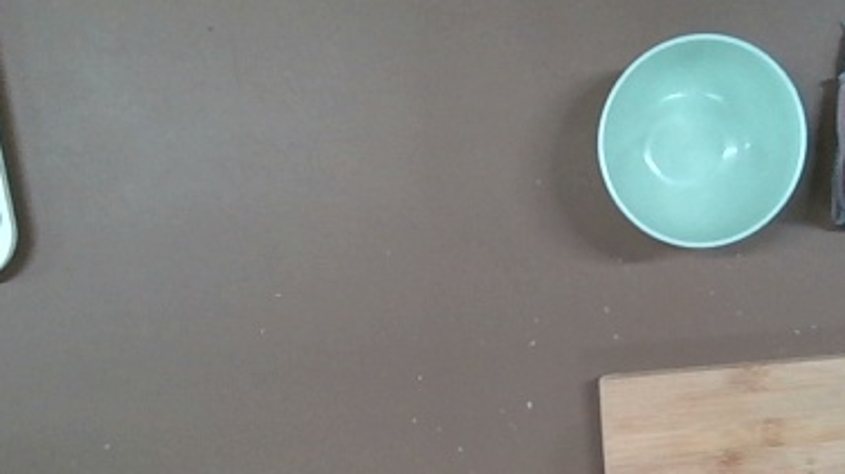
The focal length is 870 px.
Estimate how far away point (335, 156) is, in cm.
55.3
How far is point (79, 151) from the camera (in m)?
0.552
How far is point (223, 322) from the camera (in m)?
0.571
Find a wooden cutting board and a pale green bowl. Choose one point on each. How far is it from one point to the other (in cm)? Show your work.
Wooden cutting board: pixel (823, 418), depth ≈ 57.0 cm
Pale green bowl: pixel (704, 122), depth ≈ 53.5 cm
Difference in the image plane ≈ 20.4 cm
Depth difference = 57.0 − 53.5 = 3.5 cm
Distance = √(difference in the image plane² + depth difference²) = √(20.4² + 3.5²) = 20.7 cm
